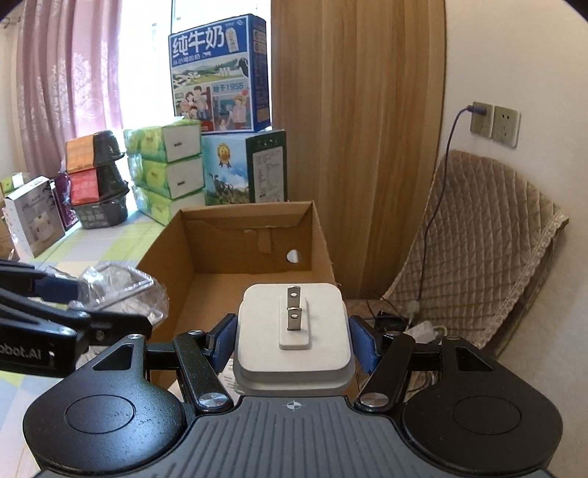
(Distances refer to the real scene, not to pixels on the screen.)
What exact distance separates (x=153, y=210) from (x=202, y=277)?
299 millimetres

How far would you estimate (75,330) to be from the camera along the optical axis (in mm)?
88

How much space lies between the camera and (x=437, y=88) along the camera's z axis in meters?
0.619

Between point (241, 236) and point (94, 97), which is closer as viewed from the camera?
point (241, 236)

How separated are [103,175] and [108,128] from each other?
3.508 ft

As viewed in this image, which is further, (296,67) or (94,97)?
(94,97)

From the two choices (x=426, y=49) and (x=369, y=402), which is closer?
(x=369, y=402)

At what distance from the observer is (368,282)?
38.73 inches

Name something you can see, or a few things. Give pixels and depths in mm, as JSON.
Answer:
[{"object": "white plug adapter", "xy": [292, 331], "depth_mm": 117}]

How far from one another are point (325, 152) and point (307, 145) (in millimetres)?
51

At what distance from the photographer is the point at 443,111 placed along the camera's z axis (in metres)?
0.660

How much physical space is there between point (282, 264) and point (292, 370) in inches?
14.35

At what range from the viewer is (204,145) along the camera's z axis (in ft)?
1.931

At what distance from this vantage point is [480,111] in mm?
492

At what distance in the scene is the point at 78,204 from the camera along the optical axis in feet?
1.894

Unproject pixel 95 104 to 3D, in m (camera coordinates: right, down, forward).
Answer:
(-1.195, -0.909, 1.164)

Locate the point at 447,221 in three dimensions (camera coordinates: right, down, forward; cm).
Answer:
(40.4, -8.6, 63.7)

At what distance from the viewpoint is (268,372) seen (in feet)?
0.340
